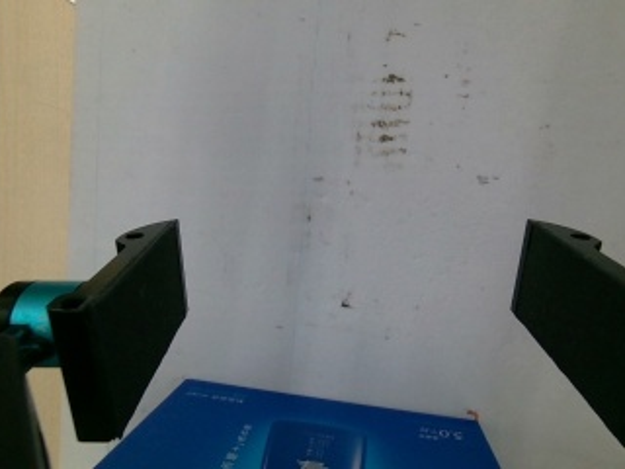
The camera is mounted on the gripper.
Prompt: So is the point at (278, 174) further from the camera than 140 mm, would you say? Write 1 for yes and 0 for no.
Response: 1

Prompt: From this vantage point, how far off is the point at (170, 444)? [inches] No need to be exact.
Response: 11 in.

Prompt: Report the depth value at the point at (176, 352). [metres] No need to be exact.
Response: 0.36 m.

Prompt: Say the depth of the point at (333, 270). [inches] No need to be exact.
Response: 13 in.

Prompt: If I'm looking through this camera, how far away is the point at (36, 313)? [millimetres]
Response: 77 mm.

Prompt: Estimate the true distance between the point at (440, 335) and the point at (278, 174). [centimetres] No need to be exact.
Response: 18 cm.

